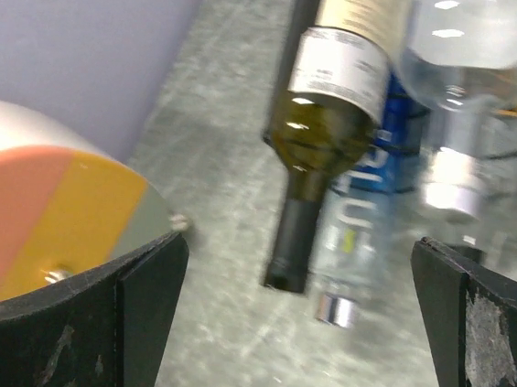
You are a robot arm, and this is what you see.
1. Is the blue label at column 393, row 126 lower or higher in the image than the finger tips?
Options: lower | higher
higher
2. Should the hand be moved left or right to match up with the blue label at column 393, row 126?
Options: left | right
right
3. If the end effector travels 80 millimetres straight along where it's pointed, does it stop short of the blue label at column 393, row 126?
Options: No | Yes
Yes
